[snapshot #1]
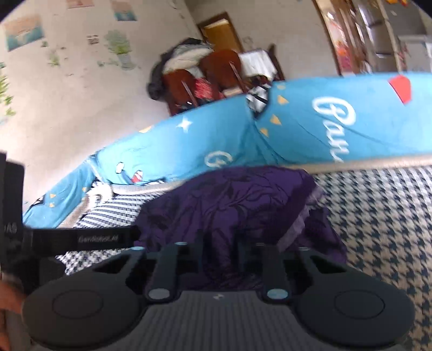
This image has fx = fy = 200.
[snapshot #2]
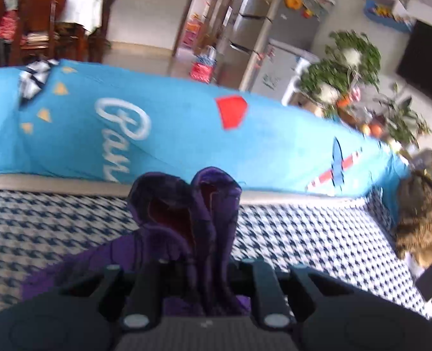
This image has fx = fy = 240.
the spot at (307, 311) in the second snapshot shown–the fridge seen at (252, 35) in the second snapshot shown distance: 244 cm
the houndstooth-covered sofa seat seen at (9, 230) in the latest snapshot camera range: 24 cm
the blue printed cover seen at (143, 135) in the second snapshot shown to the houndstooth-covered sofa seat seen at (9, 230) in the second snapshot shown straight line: 26 cm
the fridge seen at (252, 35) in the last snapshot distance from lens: 202 cm
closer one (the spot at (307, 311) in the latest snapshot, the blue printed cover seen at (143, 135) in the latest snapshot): the spot at (307, 311) in the latest snapshot
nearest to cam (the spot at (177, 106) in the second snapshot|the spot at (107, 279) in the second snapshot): the spot at (107, 279) in the second snapshot
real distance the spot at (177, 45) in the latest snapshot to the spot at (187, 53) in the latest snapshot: 32 cm
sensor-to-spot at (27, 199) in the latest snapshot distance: 30 cm
